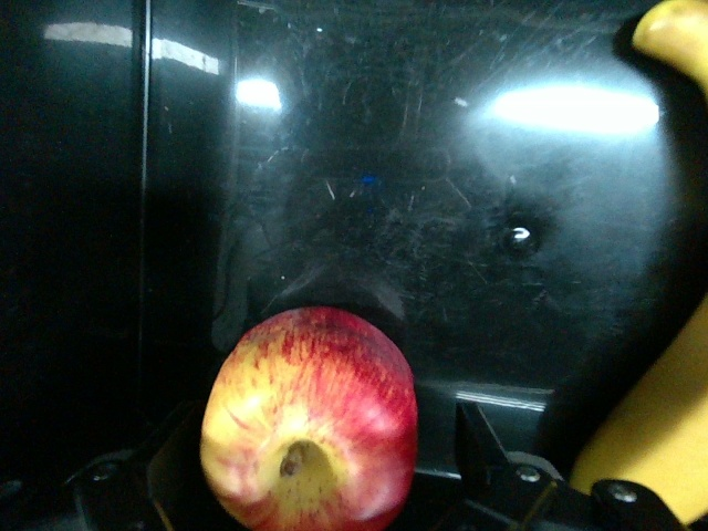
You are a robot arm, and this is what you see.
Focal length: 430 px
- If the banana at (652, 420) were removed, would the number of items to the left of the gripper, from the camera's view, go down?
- No
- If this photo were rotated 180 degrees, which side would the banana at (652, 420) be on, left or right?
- Left
